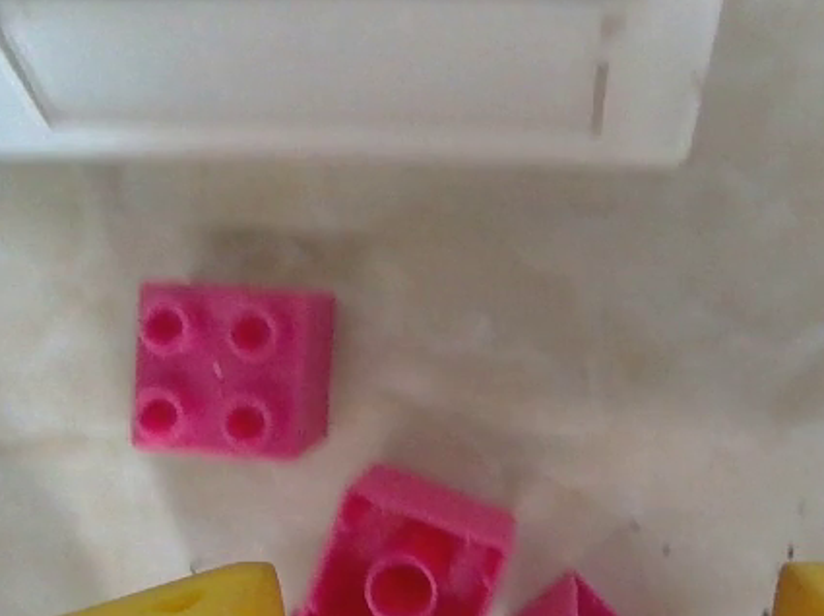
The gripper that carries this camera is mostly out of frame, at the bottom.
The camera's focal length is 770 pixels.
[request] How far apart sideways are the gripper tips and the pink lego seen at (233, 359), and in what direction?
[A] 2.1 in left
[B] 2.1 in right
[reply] [A]
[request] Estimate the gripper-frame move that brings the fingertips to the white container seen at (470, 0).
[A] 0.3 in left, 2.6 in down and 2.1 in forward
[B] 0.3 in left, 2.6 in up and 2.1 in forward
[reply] [B]
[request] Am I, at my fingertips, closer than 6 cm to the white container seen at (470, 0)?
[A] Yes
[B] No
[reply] [B]
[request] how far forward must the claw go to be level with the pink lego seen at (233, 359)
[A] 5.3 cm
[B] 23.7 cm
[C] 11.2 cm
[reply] [A]
